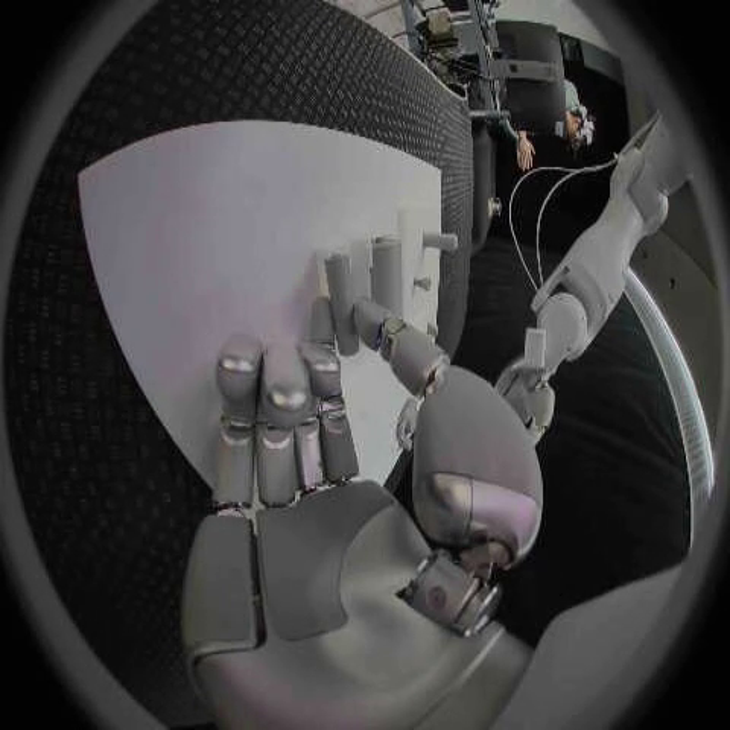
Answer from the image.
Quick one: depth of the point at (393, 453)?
roughly 34.1 centimeters
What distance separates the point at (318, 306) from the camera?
roughly 13.4 centimeters
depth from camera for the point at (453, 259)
roughly 43.6 centimeters
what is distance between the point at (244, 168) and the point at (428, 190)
roughly 25.8 centimeters
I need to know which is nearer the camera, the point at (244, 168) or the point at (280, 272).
the point at (244, 168)
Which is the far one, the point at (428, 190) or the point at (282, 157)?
the point at (428, 190)
